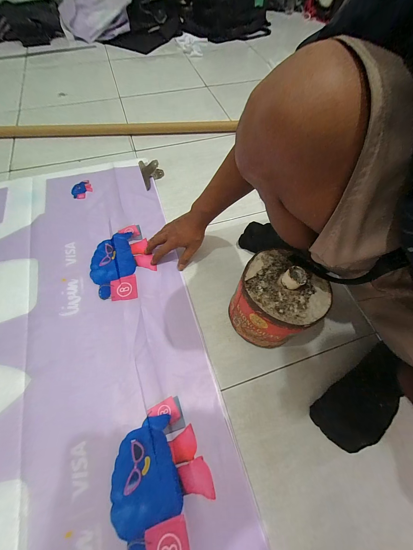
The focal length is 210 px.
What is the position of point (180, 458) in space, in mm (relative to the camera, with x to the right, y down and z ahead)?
(-44, 306, 353)

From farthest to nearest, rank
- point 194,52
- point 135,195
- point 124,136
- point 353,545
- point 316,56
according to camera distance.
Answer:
point 194,52
point 124,136
point 135,195
point 353,545
point 316,56

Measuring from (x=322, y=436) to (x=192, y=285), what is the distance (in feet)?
1.240

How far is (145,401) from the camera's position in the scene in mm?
389

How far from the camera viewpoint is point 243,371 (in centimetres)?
42.8

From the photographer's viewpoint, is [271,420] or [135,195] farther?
[135,195]

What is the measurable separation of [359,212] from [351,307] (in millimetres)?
381

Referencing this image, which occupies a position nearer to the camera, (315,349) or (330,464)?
(330,464)

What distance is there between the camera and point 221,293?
50.3 cm

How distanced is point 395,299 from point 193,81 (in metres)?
1.192

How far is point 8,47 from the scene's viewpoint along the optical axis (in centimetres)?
106.0

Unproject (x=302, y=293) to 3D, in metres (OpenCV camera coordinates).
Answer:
(0.155, 0.030, 0.345)

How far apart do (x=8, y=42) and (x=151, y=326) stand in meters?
1.613

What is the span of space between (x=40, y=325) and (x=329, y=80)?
571 millimetres

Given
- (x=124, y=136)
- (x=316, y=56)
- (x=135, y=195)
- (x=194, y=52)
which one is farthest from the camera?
(x=194, y=52)

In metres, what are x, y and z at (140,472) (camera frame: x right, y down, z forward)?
(-0.106, 0.319, 0.342)

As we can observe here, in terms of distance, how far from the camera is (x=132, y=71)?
1069mm

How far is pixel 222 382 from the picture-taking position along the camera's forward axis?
417 mm

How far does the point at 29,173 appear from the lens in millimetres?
663

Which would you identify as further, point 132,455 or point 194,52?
point 194,52

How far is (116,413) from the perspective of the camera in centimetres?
38.2

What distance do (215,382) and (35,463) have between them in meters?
0.316

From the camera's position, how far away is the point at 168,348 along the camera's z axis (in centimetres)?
43.5
